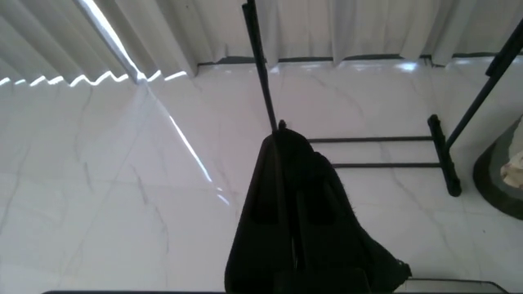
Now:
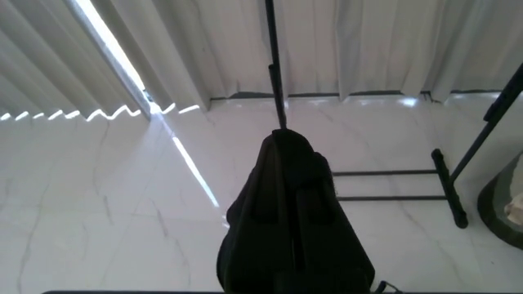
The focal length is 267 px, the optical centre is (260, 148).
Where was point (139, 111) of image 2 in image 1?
[125, 76]
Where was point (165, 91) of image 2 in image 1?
[150, 58]
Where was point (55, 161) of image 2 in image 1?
[36, 128]
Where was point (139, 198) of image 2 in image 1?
[120, 164]
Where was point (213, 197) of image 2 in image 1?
[200, 163]
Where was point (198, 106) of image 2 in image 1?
[184, 72]
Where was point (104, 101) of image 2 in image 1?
[87, 67]
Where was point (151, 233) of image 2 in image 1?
[131, 200]
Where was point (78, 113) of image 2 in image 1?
[61, 78]
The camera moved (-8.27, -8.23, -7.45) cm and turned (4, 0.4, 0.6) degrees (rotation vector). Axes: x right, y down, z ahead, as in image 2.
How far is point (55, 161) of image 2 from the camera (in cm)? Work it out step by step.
In image 1: (36, 128)
Lens distortion: small
Corrected for the turn = (36, 128) rotated by (-4, -0.4, -0.6) degrees = (33, 149)
Parallax in x = 33 − 55 = -22 px
Pixels from centre = 33 − 260 = -227 px
Depth = (focal length × move right − pixels from centre × move ahead) ÷ parallax = (267 × (-8.27) − (-227) × (-7.45)) ÷ (-22) = (-2208.09 − 1691.15) ÷ (-22) = -3899.24 ÷ (-22) = 177.2 cm
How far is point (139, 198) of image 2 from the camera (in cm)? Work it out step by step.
In image 1: (120, 164)
Lens distortion: small
Corrected for the turn = (120, 164) rotated by (-4, -0.4, -0.6) degrees = (117, 184)
Parallax in x = 117 − 139 = -22 px
Pixels from centre = 117 − 260 = -143 px
Depth = (focal length × move right − pixels from centre × move ahead) ÷ parallax = (267 × (-8.27) − (-143) × (-7.45)) ÷ (-22) = (-2208.09 − 1065.35) ÷ (-22) = -3273.44 ÷ (-22) = 148.8 cm
